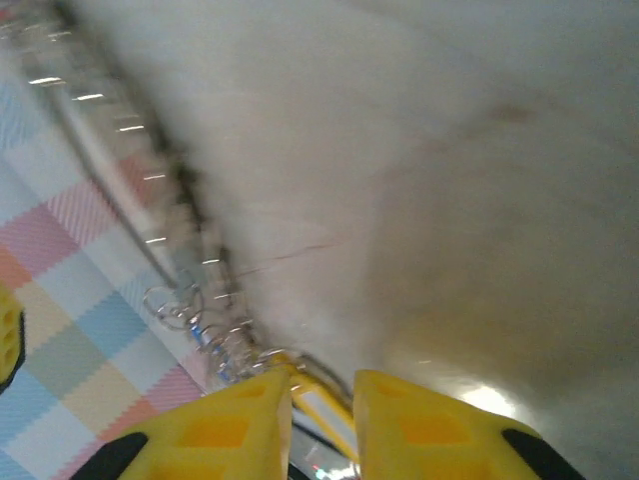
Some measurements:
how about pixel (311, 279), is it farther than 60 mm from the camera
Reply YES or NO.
YES
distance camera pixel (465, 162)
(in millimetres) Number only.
43
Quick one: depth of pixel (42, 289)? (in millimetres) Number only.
599
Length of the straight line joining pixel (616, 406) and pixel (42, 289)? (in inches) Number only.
28.3
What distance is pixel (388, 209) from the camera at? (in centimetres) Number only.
5.6
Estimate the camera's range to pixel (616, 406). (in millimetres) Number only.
49
